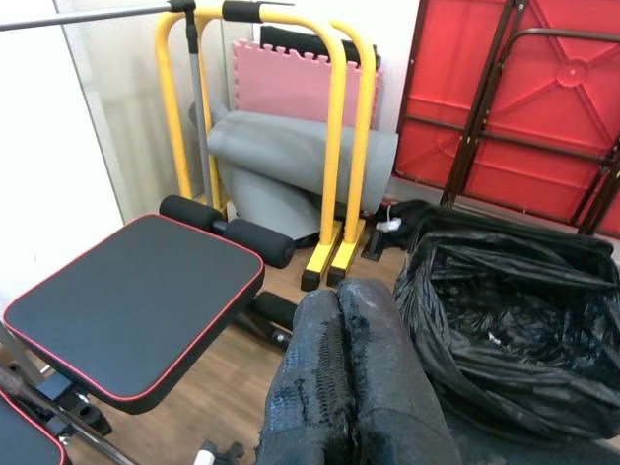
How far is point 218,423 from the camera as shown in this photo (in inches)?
35.59

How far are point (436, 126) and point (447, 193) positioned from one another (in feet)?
0.711

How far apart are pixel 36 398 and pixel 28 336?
0.080 metres

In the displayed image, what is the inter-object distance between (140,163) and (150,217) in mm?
656

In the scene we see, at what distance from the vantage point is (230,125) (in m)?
1.242

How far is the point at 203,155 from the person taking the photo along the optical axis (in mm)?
1205

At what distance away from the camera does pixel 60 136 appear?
3.154ft

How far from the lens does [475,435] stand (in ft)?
2.850

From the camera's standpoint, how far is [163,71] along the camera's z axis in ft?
3.702

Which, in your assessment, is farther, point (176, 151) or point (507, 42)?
point (176, 151)

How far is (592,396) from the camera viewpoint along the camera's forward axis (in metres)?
0.745

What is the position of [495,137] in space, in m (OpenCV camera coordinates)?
(0.546, -0.281, 1.161)

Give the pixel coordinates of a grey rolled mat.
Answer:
(293, 160)

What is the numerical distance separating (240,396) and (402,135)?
92.9 centimetres

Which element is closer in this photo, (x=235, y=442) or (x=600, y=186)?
(x=235, y=442)

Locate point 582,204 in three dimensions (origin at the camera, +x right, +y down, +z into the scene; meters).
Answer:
(0.787, -0.081, 1.133)

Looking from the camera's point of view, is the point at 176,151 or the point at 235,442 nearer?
the point at 235,442

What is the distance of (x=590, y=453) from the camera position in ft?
2.797
